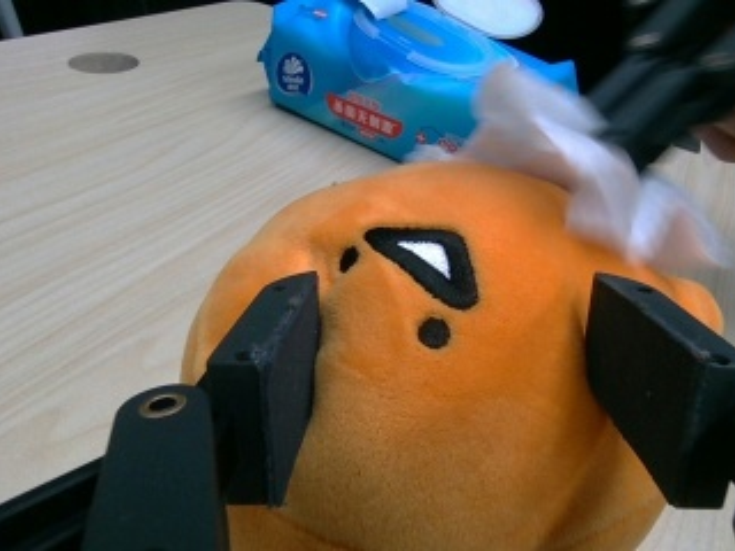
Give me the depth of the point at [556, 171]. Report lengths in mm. 115
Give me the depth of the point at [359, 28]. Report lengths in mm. 322
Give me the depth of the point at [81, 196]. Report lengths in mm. 274
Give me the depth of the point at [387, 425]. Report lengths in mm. 87
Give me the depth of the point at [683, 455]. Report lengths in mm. 66
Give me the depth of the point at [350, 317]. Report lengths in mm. 95
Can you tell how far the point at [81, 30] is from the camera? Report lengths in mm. 462
